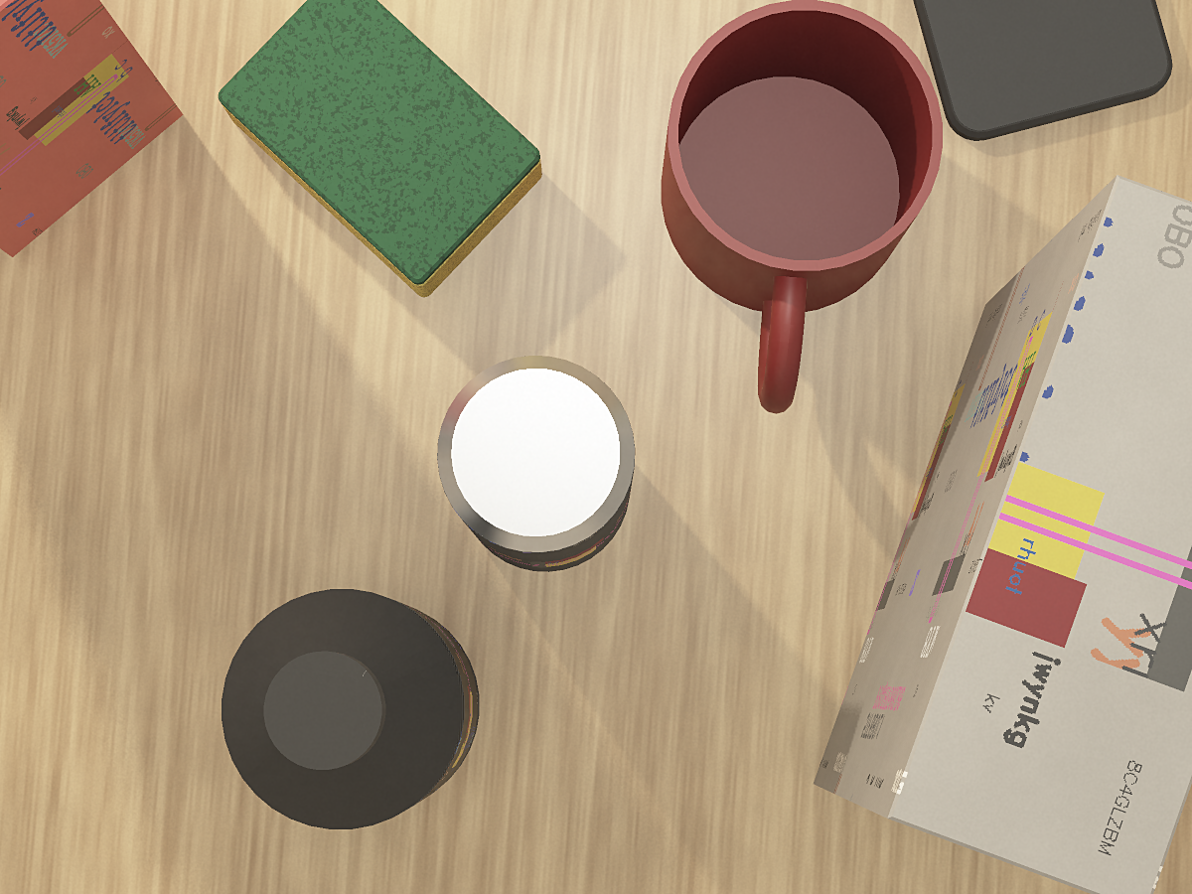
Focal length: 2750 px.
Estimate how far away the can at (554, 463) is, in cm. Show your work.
True span ≈ 5.2 cm
Endpoints: (438, 463), (634, 463)
Span in pixels = 634 - 438 = 196 px
Depth = focal length × true span / span in pixels = 2750 × 5.2 / 196 = 73.0 cm
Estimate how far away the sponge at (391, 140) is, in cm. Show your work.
True span ≈ 9.0 cm
Endpoints: (275, 32), (489, 232)
Span in pixels = √((489 - 275)² + (232 - 32)²) = 293 px
Depth = focal length × true span / span in pixels = 2750 × 9.0 / 293 = 84.5 cm
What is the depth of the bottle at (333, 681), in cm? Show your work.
True span ≈ 6.5 cm
Endpoints: (287, 602), (408, 808)
Span in pixels = √((408 - 287)² + (808 - 602)²) = 239 px
Depth = focal length × true span / span in pixels = 2750 × 6.5 / 239 = 74.8 cm
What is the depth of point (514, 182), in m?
0.839
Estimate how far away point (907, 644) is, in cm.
73.0
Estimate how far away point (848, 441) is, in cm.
86.6
